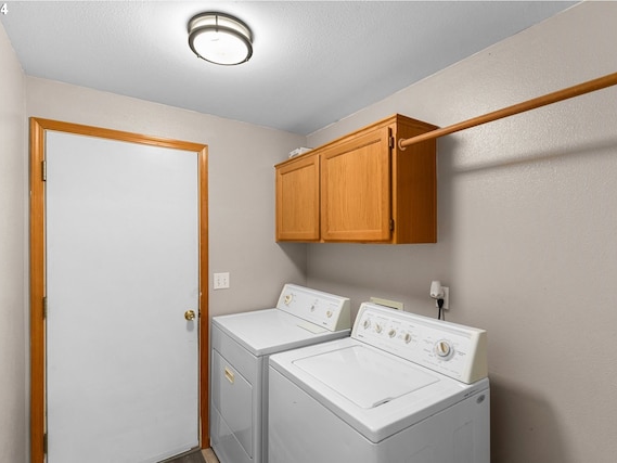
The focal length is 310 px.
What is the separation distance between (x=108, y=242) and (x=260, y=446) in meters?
1.45

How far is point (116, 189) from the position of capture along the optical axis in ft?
6.23

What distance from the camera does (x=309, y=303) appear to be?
2.19 metres

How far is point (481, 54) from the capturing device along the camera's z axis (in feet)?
4.86

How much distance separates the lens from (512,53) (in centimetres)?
137

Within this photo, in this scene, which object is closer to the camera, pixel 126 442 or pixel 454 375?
pixel 454 375

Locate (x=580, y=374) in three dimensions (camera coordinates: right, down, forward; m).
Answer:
(1.02, 0.54, 1.17)

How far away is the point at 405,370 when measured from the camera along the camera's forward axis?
4.54 ft

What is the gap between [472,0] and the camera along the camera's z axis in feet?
3.85

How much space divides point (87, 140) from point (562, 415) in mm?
2702

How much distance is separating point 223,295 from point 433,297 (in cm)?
144

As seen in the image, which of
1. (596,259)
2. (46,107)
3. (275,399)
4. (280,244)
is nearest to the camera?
(596,259)

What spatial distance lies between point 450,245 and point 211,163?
5.51 feet

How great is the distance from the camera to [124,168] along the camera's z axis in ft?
6.33

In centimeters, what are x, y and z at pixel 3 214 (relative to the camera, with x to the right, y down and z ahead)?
(-128, -7, 128)

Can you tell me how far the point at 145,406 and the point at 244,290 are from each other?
955 mm

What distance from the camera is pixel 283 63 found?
1.58 metres

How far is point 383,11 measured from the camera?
1.22 metres

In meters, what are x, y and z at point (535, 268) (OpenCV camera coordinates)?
(0.95, 0.15, 1.30)

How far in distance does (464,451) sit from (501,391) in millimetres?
368

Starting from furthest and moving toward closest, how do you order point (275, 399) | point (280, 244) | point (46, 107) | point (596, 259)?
point (280, 244) → point (46, 107) → point (275, 399) → point (596, 259)

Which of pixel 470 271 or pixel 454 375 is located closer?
pixel 454 375
